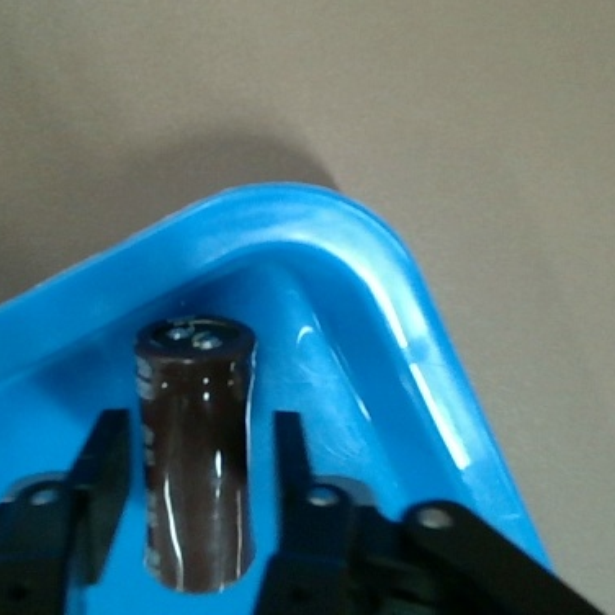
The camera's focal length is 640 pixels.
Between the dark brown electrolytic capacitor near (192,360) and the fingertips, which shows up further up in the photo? the dark brown electrolytic capacitor near (192,360)
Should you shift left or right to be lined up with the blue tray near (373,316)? right
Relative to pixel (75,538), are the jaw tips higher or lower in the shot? higher
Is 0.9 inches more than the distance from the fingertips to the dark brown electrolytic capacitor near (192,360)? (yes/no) no
